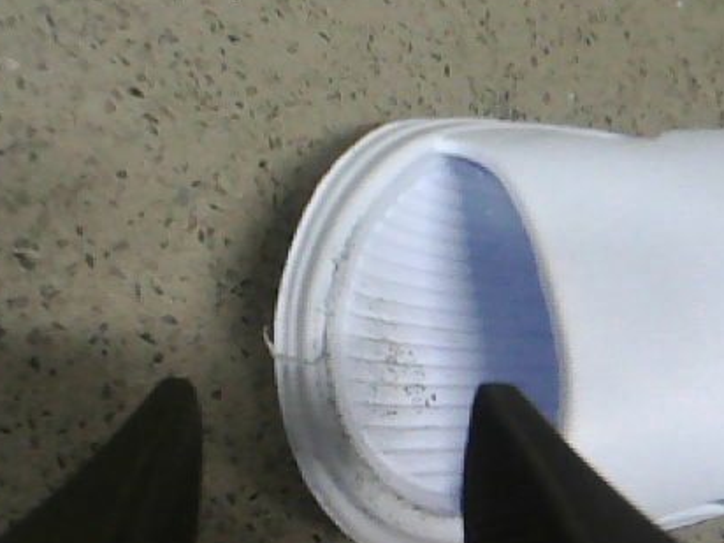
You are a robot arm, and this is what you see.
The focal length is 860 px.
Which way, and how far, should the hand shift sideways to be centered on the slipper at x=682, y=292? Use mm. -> Seen from the wrist camera, the slipper at x=682, y=292 is offset from the fingertips by 70 mm right.
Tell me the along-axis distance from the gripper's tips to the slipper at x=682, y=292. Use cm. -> The forward offset of the slipper at x=682, y=292 from the gripper's fingertips along the tool axis is 5.9 cm.
